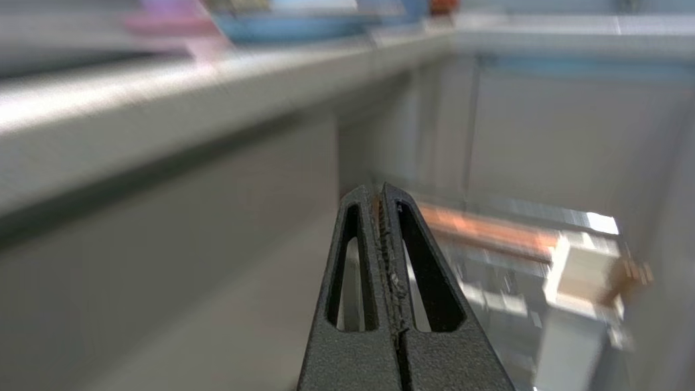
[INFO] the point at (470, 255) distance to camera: 67.2 centimeters.
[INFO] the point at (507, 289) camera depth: 64.0 centimeters.
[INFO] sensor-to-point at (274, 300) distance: 49.0 centimeters.
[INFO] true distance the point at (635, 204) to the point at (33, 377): 81.8 centimeters.
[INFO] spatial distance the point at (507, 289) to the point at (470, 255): 7.4 centimeters.
